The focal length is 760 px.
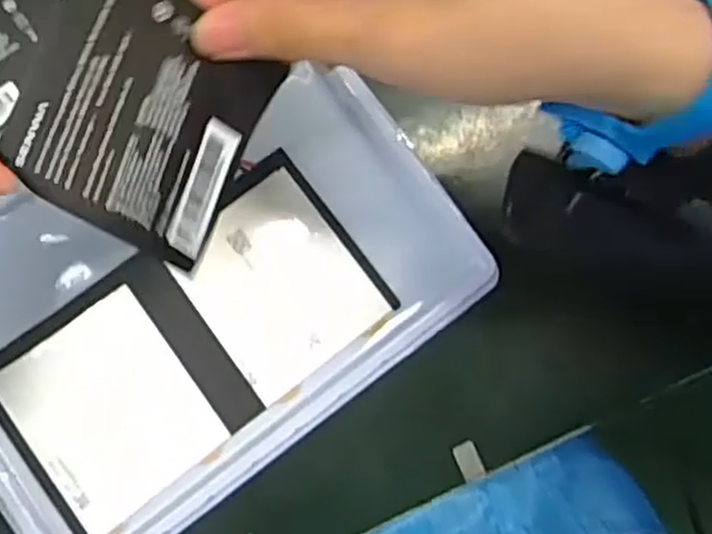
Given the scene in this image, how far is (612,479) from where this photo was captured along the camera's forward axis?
0.475m

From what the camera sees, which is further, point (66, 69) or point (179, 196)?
point (179, 196)

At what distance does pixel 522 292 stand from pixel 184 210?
0.203m

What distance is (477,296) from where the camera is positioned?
0.370m

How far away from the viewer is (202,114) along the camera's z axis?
0.776 feet

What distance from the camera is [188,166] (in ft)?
0.766

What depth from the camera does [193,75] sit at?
0.233 m

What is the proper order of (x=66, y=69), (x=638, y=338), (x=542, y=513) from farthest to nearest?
(x=542, y=513) > (x=638, y=338) > (x=66, y=69)

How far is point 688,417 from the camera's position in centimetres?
56.9

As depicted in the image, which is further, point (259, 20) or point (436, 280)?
point (436, 280)

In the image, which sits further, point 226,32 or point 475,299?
point 475,299

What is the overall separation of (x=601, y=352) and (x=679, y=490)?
21.2cm

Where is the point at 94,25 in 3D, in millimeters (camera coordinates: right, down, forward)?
(-74, -69, 203)

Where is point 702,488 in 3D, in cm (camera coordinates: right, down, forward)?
(21.9, 14.0, 56.7)

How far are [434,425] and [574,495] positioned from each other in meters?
0.127

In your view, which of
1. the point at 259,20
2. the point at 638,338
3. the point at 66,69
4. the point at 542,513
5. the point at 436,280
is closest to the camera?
the point at 66,69

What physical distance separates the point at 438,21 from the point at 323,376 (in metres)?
0.189

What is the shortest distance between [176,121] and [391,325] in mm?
164

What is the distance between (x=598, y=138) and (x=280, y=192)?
149 millimetres

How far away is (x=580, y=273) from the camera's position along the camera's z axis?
0.387 metres

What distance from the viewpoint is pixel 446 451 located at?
1.226 feet

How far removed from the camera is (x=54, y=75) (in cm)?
19.5

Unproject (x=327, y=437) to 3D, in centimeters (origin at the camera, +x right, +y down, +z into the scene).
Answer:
(-1.5, 7.6, 36.1)
